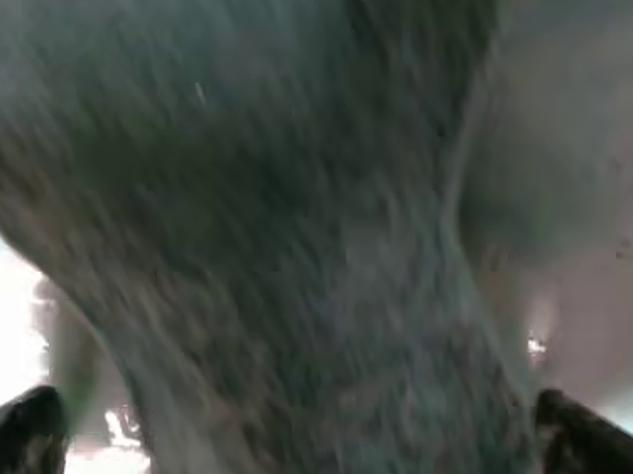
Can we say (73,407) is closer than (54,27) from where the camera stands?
No

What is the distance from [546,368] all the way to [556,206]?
0.029 metres

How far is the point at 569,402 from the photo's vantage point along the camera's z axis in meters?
0.087

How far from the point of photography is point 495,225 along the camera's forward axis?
0.087 m

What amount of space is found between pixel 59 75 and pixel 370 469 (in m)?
0.073

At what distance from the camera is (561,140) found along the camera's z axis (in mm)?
83

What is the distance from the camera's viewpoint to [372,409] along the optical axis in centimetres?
8.4

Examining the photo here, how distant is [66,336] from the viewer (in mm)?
91

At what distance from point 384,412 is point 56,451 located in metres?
0.057

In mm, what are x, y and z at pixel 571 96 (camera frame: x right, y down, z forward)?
(37, -20, 81)

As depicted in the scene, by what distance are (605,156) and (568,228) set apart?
1.2 centimetres

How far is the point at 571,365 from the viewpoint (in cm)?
9.5

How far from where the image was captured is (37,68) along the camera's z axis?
0.240ft

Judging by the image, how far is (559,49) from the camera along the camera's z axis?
0.258 feet

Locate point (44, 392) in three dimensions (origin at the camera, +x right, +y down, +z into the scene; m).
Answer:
(-0.045, 0.026, 0.089)

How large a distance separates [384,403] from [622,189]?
0.049m

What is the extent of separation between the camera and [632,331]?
0.308 ft

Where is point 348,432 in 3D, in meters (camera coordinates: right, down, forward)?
(0.005, 0.030, 0.084)
